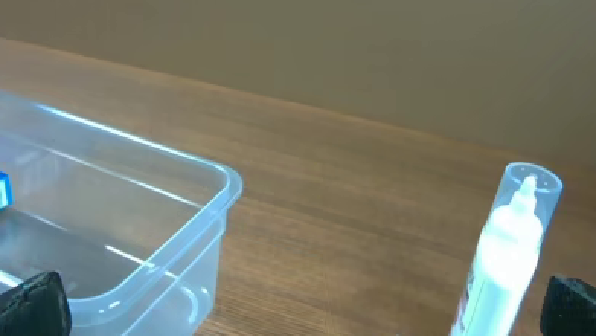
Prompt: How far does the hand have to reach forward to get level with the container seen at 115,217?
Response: 22.7 centimetres

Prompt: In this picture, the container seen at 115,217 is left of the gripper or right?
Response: left

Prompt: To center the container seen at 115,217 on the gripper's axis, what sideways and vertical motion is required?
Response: 15.1 centimetres to the left and 14.6 centimetres down

